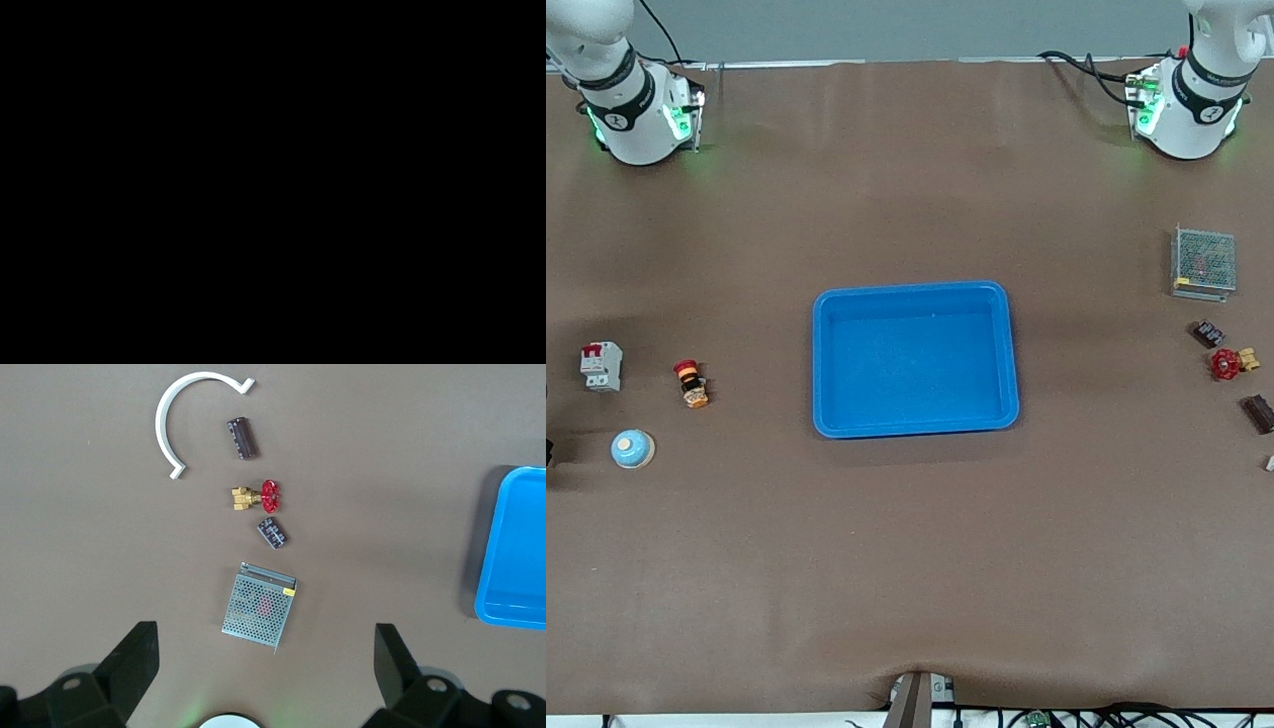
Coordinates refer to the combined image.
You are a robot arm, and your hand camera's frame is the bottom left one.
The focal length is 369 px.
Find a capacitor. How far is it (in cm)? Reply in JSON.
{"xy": [243, 436], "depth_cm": 56.4}
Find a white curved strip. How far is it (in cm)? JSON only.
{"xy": [160, 419], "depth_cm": 56.5}
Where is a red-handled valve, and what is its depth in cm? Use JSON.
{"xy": [258, 497], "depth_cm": 58.3}
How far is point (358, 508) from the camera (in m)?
0.604
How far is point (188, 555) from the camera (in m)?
0.631
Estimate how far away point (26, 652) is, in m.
0.679
